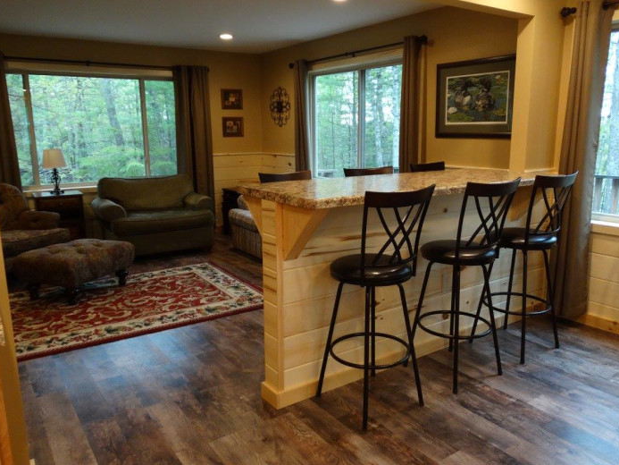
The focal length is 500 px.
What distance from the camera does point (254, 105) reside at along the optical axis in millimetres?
7409

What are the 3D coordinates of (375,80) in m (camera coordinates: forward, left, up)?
(5.45, -0.73, 1.68)

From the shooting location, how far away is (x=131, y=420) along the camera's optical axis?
2.45 meters

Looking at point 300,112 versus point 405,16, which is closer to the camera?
point 405,16

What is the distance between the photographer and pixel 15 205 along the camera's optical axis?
5023 mm

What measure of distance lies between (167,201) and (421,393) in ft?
14.7

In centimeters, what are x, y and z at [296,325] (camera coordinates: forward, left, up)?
(252, 6, -47)

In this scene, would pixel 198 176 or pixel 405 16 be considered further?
pixel 198 176

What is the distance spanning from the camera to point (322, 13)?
472 centimetres

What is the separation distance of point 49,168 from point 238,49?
9.50ft

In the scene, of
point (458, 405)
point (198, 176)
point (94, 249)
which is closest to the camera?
point (458, 405)

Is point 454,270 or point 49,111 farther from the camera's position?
point 49,111

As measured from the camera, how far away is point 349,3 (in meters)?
4.31

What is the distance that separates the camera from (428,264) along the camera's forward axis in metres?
2.99

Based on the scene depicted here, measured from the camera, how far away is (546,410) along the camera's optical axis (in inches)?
96.8

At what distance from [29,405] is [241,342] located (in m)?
1.24

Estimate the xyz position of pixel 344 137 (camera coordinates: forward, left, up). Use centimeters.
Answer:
(600, -42, 115)

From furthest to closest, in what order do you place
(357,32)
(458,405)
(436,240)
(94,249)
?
(357,32) > (94,249) > (436,240) > (458,405)

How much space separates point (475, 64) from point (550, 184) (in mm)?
1791

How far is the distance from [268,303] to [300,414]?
57 cm

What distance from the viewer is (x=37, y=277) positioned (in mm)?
4071

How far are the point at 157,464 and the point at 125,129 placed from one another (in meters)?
5.39

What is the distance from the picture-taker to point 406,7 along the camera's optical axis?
4.42m
